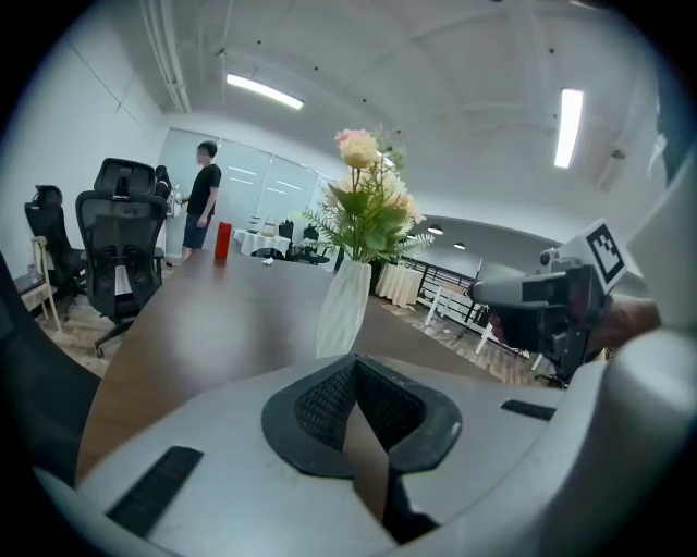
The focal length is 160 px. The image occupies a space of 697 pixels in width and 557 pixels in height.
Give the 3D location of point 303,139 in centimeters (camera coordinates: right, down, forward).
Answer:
(-106.6, -303.1, 294.1)

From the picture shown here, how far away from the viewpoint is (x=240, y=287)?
0.490m

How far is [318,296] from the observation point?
0.637 meters

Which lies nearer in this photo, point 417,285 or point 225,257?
point 225,257

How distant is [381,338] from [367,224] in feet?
1.202

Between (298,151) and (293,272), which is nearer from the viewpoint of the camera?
(293,272)

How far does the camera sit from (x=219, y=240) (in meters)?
0.670

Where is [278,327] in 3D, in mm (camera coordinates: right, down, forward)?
(-175, 124, 363)

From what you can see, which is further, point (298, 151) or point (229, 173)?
point (298, 151)

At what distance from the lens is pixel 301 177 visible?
3.263 metres

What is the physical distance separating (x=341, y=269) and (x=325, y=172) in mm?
4150

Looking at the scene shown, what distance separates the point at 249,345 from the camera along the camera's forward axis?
277 millimetres

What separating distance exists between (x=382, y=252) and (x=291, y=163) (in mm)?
3926

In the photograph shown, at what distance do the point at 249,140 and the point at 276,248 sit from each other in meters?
2.346

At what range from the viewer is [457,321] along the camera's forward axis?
3.032 m

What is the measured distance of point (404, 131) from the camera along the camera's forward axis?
2.734 m

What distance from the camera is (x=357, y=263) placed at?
242 mm
